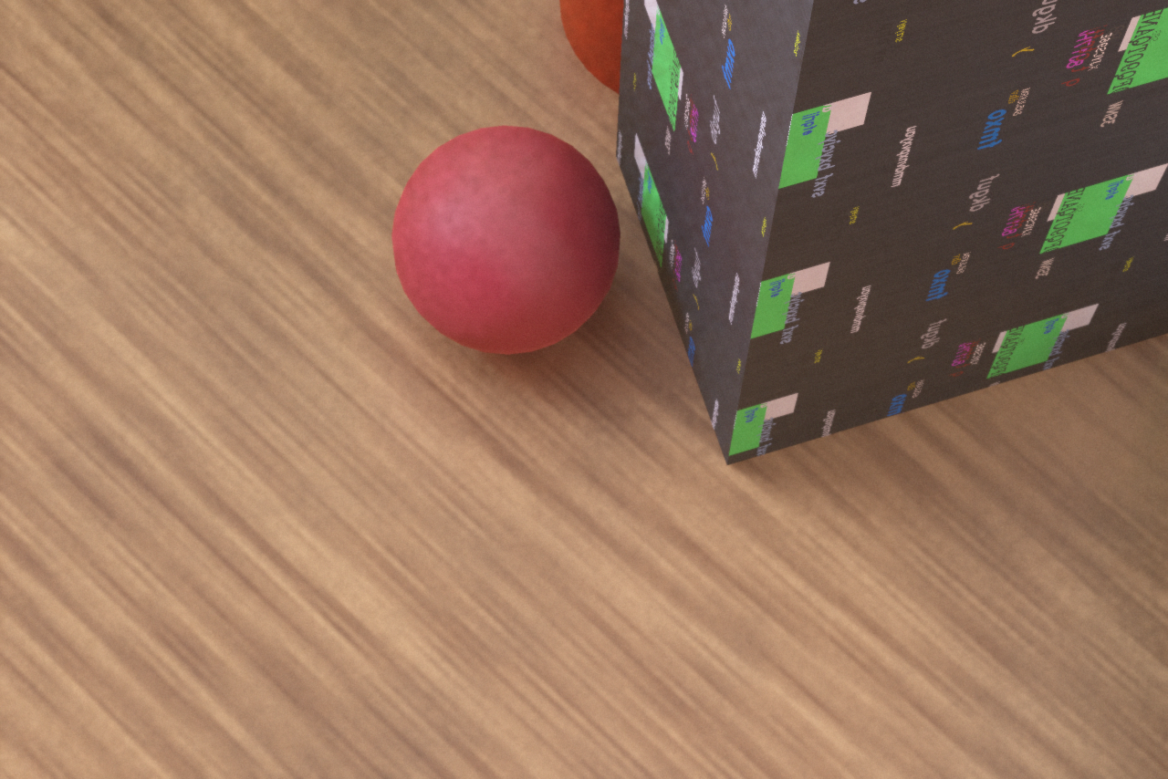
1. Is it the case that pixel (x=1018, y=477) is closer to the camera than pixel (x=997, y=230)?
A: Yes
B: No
B
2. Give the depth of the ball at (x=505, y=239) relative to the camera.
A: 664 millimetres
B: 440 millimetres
B
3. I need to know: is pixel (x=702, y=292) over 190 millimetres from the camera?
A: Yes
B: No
A
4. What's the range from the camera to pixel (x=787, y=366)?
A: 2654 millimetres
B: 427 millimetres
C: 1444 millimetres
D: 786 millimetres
B
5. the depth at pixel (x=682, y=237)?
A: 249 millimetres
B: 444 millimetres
B
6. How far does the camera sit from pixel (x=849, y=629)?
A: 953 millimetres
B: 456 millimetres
B
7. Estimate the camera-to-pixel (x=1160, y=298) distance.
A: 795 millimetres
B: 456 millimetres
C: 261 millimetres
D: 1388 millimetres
B
